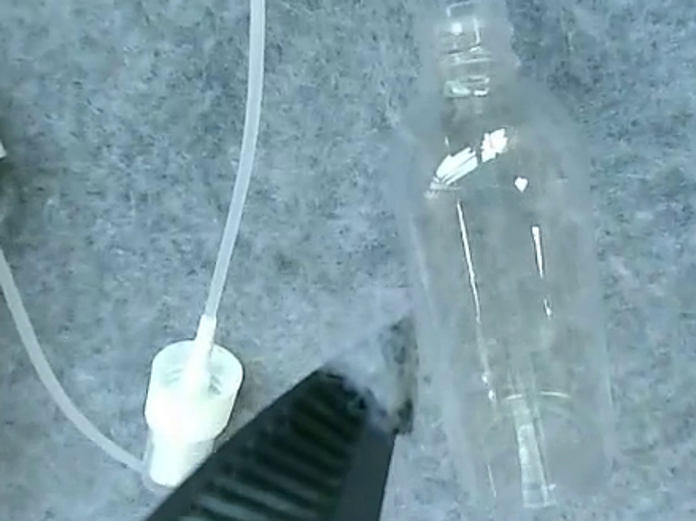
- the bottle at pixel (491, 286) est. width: 2 inches
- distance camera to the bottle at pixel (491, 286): 7 inches
